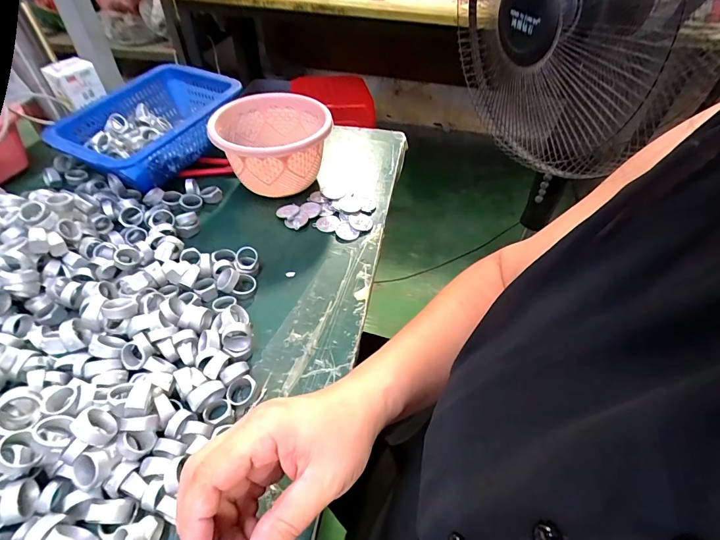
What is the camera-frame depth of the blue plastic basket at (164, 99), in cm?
51.5
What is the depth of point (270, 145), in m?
0.444
